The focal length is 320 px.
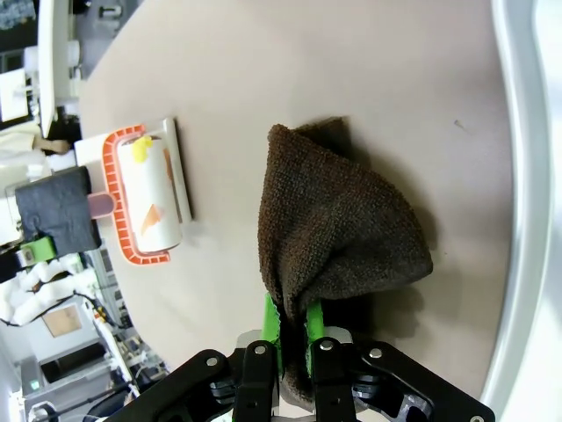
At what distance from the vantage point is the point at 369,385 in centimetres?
8.9

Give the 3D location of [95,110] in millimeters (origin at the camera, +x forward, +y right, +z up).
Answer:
(503, -346, 198)

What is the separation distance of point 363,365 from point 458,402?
0.03 m

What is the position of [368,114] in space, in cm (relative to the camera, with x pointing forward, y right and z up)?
(15.7, 4.5, 5.3)

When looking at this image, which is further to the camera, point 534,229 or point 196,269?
point 196,269

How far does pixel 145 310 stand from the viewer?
0.57m

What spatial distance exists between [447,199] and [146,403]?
148 mm

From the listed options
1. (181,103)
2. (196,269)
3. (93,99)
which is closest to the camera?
(181,103)

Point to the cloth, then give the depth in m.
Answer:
(342, 220), 0.125 m

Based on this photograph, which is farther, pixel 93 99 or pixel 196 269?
pixel 93 99

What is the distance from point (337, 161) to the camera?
133 mm

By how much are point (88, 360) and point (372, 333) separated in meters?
6.47

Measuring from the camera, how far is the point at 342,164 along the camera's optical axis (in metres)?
0.13

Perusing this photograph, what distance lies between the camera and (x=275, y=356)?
95 millimetres

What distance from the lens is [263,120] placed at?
0.21 metres

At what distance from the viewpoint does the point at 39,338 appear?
4.24m

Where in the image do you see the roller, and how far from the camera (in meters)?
(146, 198), 0.272 meters

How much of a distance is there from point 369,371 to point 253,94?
18.7cm

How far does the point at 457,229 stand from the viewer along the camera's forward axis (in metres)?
0.14
